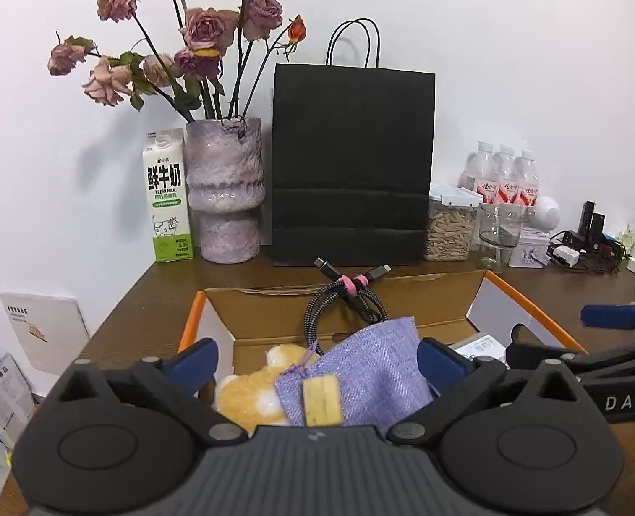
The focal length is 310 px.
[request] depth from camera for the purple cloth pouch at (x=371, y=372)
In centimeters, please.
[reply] Somewhere near 18.8 cm.
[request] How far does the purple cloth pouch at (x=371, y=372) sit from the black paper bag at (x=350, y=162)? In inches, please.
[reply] Roughly 14.0 in in a straight line.
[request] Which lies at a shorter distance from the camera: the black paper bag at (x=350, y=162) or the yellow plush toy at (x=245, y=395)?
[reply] Going with the yellow plush toy.
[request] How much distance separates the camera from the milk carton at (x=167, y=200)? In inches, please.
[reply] Its depth is about 19.1 in.
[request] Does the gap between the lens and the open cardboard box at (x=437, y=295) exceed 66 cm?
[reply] No.
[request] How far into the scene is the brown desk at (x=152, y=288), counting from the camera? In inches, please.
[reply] Close to 17.2 in.
